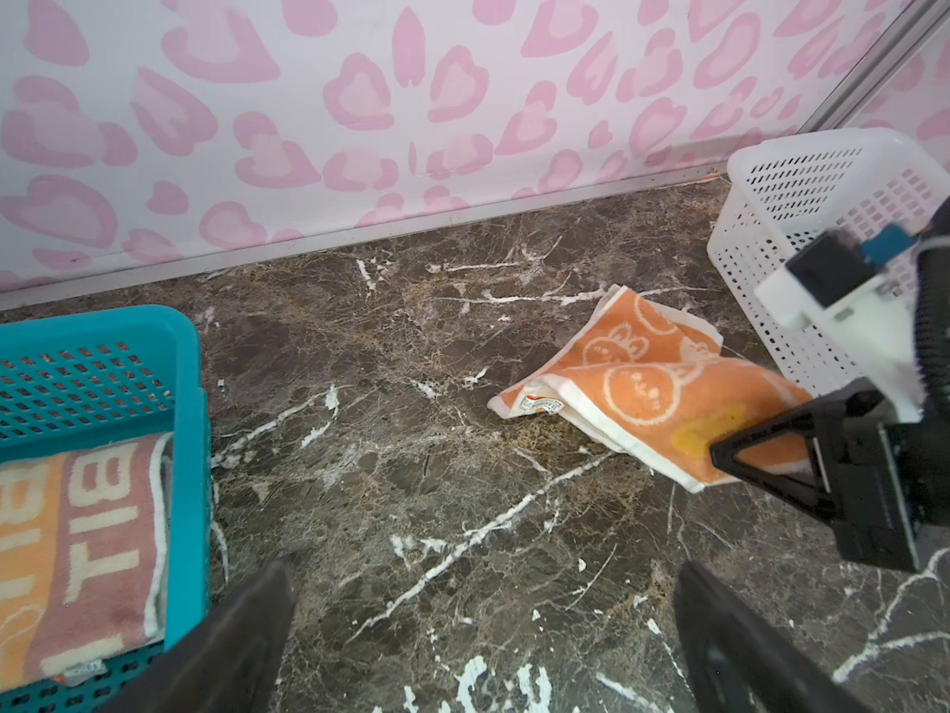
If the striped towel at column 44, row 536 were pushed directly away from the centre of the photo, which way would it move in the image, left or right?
left
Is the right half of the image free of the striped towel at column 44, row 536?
yes
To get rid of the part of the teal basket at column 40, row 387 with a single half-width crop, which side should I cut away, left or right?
left
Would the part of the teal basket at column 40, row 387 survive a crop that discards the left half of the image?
no
